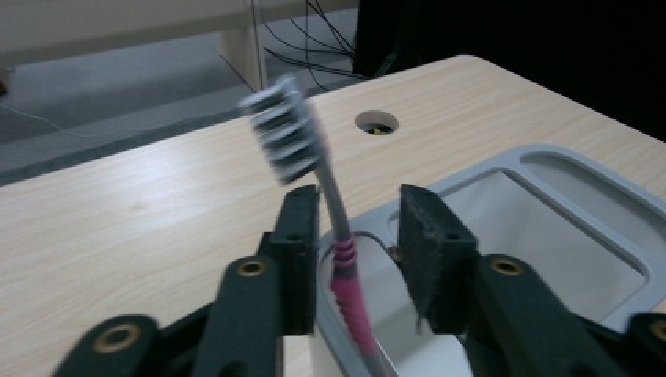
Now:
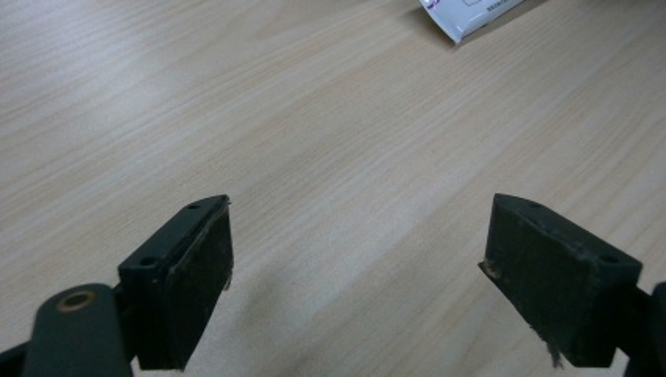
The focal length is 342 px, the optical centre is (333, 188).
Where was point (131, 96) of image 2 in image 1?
out of view
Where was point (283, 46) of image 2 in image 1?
out of view
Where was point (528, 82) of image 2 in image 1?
out of view
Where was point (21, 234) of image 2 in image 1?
out of view
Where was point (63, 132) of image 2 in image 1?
out of view
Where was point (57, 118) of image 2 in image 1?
out of view
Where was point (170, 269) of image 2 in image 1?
on the gripper
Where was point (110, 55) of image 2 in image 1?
out of view
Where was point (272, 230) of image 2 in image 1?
out of view
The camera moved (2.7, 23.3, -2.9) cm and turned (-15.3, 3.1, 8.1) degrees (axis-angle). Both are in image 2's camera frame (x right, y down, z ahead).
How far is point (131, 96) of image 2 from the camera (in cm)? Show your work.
In image 1: out of view, so can't triangulate
Depth ≈ 16.4 cm
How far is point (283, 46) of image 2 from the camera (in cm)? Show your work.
In image 1: out of view, so can't triangulate
Depth ≈ 18.4 cm
